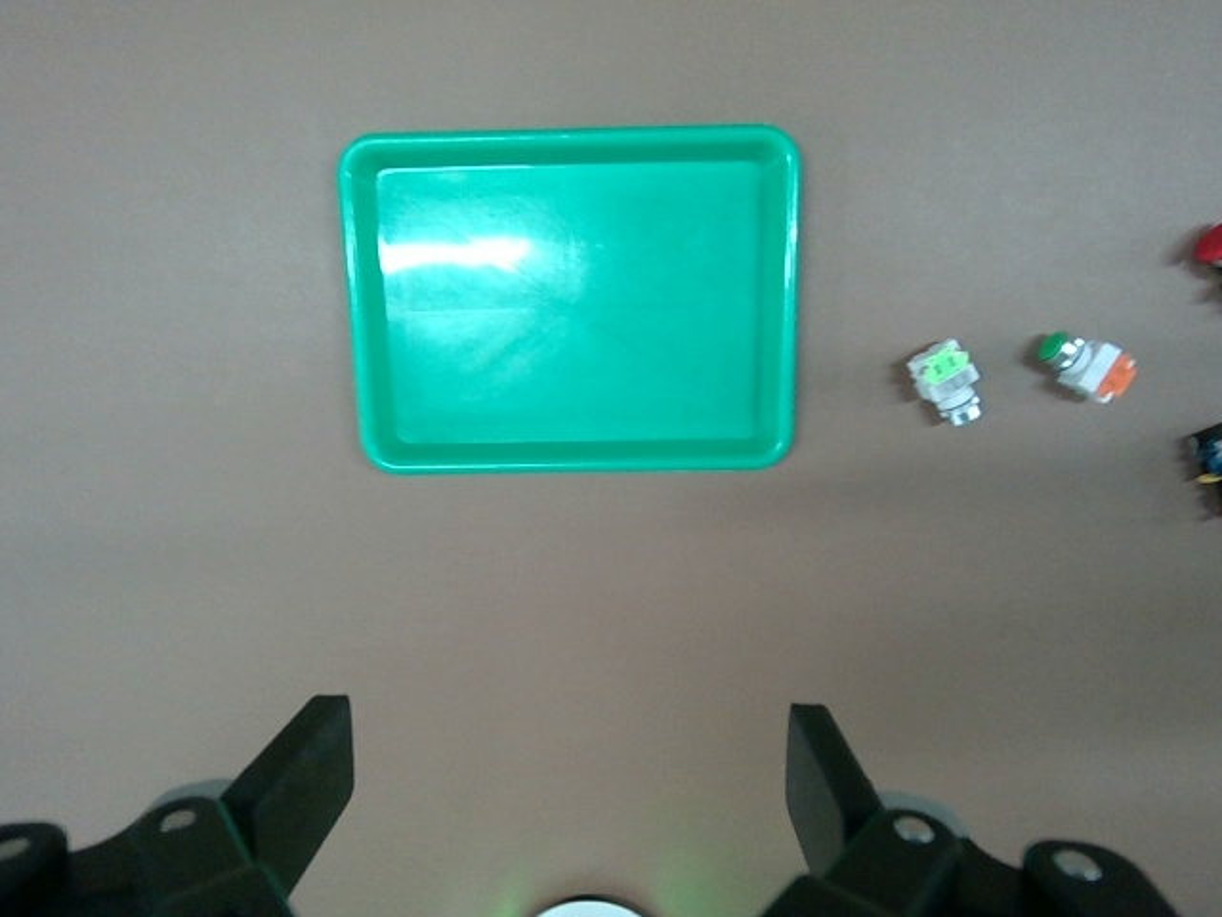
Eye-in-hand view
(1) Before I do anything, I need to know how wide the green tray seen at [573, 455] is. Report lengths in m. Just the number.
Solution: 0.336
(2) Find the distance between the lime-green-block button seen at [940, 373] and the camera. Report lengths in m. Just the number.
Solution: 0.561
(3) Looking at this photo, what's the depth of the green tray seen at [573, 455]? Report lengths in m. Just the number.
Solution: 0.588
